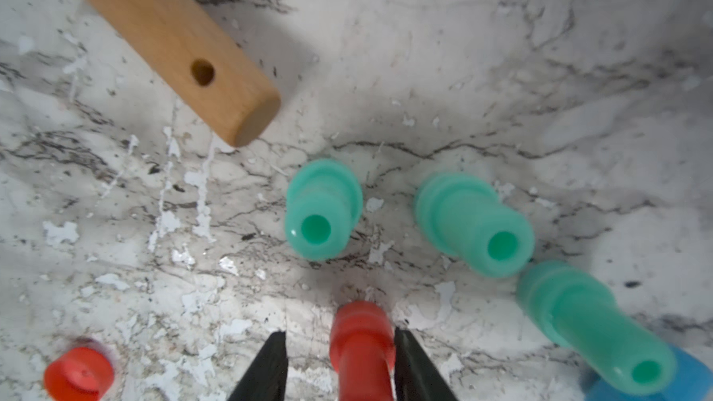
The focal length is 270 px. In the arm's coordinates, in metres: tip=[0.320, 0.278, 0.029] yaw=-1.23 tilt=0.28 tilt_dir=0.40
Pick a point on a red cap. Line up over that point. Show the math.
Red cap: at (361, 346)
Where the gripper would land: (335, 337)
Gap right in the picture ≈ 0.009 m
Gap up in the picture ≈ 0.001 m
Picture right, in the arm's axes = (cos(yaw), sin(yaw)) = (cos(-1.23), sin(-1.23)) = (0.334, -0.942)
Picture up, in the arm's axes = (-sin(yaw), cos(yaw)) = (0.942, 0.334)
Move = gap right × picture right + gap up × picture up = 0.009 × (0.334, -0.942) + 0.001 × (0.942, 0.334) = (0.004, -0.008) m
Goal = tip + move = (0.320, 0.278) + (0.004, -0.008) = (0.324, 0.270) m
Distance to move = √(0.004² + (-0.008)²) = 0.009 m
Lined up to begin with (within 0.02 m)? 0.009 < 0.02, so yes
